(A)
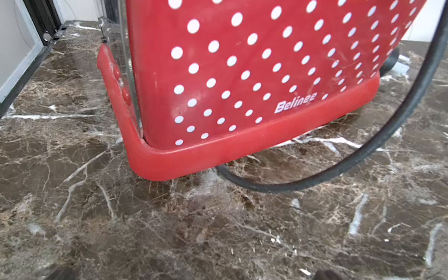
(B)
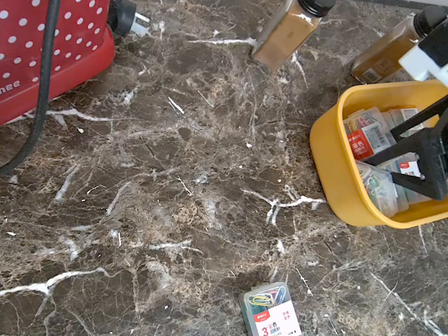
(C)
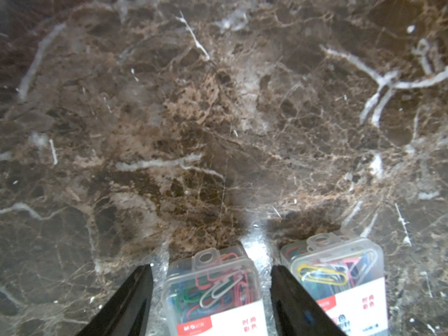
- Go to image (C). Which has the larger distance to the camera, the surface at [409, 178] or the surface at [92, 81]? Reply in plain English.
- The surface at [409, 178], I'd say.
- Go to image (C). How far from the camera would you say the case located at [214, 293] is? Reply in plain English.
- About 9.8 centimetres from the camera.
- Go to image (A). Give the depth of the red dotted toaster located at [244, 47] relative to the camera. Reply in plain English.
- Maybe 14.4 centimetres.
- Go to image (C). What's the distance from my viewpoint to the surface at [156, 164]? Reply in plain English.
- The camera is 10.4 centimetres from the surface at [156, 164].
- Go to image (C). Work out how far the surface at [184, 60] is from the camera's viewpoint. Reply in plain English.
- It's about 9.9 centimetres away.
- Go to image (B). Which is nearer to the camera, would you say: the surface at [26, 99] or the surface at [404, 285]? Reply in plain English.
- The closer one is the surface at [26, 99].
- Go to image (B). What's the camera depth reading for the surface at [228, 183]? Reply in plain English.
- Around 37.1 centimetres.
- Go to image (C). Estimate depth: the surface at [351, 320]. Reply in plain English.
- I'd estimate 11.1 centimetres.
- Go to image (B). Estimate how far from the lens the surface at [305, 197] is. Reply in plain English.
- Maybe 41.7 centimetres.
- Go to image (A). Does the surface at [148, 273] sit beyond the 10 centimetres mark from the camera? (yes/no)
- Yes
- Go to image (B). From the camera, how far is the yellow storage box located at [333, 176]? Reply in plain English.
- Close to 40.5 centimetres.
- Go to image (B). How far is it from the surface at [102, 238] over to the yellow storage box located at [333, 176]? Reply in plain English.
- ~28.2 centimetres
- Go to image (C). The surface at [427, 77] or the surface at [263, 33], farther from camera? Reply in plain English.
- Farther: the surface at [427, 77]
